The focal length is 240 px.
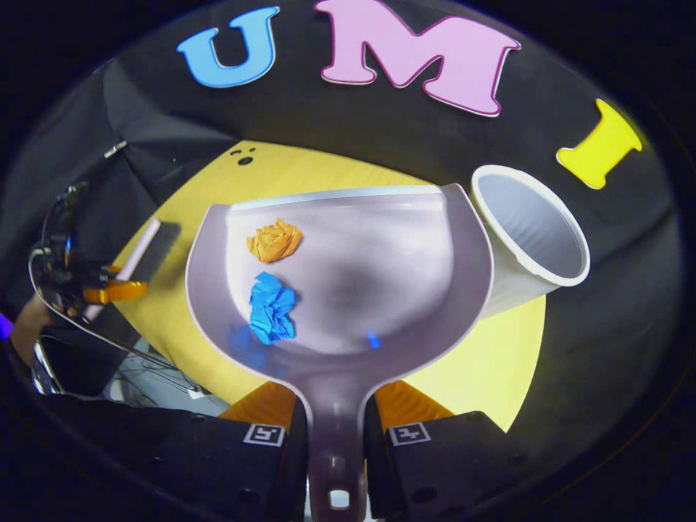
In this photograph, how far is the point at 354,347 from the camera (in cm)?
14.4

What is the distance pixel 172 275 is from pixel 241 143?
2.016 feet

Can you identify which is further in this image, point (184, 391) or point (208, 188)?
point (184, 391)

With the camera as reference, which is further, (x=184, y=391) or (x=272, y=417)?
(x=184, y=391)

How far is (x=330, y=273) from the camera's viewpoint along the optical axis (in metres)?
0.168

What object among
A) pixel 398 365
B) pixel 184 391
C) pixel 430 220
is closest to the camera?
pixel 398 365

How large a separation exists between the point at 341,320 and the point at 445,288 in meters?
0.077

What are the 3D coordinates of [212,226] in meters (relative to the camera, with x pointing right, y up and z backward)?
(-0.112, 0.033, -0.166)

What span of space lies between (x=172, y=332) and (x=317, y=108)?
2.190 feet

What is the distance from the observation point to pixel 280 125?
22.35 inches

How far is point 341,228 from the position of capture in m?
0.176

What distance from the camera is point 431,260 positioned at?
16.3 centimetres

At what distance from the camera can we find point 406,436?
5.7 cm

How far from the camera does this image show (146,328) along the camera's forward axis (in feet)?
1.095

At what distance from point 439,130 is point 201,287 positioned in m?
0.540

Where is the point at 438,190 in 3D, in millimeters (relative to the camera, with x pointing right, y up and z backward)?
(75, 65, -172)

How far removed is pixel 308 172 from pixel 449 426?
25.32 inches

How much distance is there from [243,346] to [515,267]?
0.283 meters

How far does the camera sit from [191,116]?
0.482 meters

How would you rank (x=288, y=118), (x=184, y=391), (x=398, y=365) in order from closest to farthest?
1. (x=398, y=365)
2. (x=288, y=118)
3. (x=184, y=391)

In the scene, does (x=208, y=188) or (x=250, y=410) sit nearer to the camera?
(x=250, y=410)

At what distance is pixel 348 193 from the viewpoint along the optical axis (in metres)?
0.174

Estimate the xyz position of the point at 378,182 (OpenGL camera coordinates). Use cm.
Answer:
(8.2, 23.1, -56.9)
